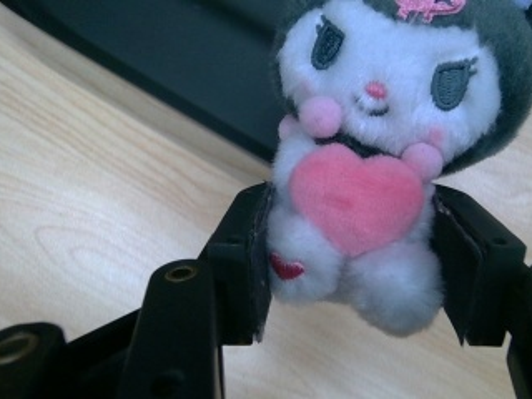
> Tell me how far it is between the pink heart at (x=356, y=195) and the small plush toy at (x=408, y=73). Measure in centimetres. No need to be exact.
About 3 centimetres.
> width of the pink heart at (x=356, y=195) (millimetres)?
About 25 millimetres.
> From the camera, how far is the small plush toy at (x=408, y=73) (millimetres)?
About 72 millimetres.
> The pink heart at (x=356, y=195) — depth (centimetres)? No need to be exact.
About 7 centimetres.
